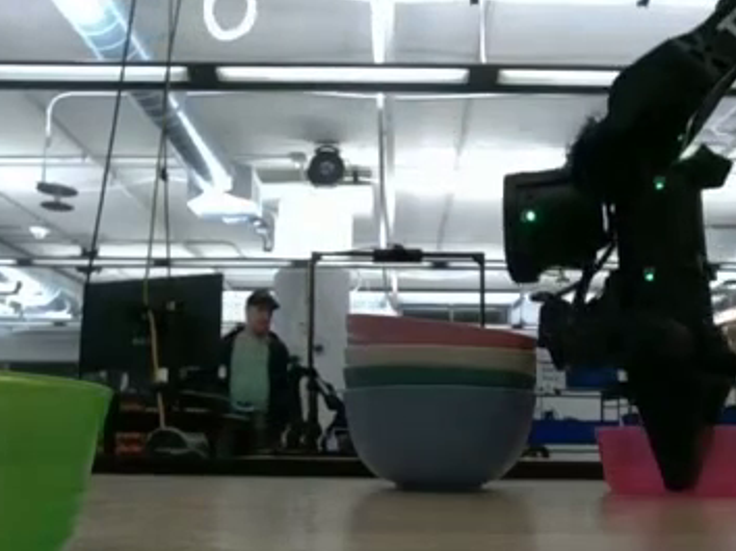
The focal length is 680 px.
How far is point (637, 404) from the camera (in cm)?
43.0
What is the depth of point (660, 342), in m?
0.362
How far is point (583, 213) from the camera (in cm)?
44.6
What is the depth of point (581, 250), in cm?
45.6
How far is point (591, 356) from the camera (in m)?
0.384
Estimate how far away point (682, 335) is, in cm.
36.7
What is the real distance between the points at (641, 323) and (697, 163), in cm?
14.4
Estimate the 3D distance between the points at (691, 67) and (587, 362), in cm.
21.2
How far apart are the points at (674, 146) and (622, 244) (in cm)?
7.8
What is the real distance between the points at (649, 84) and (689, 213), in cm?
8.5
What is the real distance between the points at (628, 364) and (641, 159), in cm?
17.8
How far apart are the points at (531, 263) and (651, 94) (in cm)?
12.8
